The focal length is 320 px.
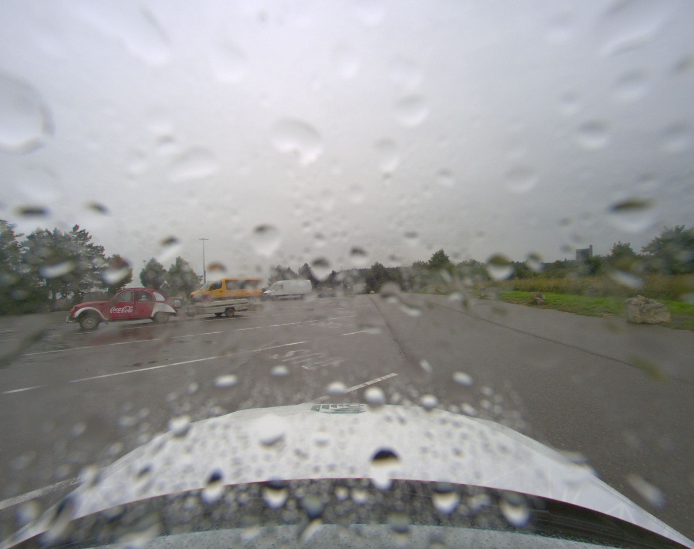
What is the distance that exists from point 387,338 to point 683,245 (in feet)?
184

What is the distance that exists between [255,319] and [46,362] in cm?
781

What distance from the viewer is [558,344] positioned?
6.73 m

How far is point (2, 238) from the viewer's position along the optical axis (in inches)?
1742

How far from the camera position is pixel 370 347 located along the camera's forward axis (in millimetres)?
7089

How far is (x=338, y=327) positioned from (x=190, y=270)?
39.3 metres

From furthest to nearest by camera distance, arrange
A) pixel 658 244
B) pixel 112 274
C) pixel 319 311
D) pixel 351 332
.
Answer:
pixel 658 244
pixel 112 274
pixel 319 311
pixel 351 332

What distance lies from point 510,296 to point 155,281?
36.7 meters

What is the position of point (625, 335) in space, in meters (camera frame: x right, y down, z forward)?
(5.98, 1.30, 7.25)

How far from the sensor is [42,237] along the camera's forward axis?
42921 millimetres

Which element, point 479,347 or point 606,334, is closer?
point 479,347

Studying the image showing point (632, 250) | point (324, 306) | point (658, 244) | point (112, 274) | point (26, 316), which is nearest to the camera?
point (324, 306)

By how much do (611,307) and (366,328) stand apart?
8.34 m

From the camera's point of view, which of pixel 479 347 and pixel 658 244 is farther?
pixel 658 244

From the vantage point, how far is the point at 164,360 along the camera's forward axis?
42.3 feet

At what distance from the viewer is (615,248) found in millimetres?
66443

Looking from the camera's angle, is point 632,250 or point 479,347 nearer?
point 479,347

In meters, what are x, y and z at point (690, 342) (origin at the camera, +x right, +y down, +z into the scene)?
(6.39, 1.26, 6.32)

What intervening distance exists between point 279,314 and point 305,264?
36.8 metres

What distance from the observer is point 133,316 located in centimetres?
1238

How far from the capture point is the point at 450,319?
38.8ft

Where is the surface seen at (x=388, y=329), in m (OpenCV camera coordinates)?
(1.23, 1.67, 9.94)

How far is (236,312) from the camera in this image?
15.1 metres
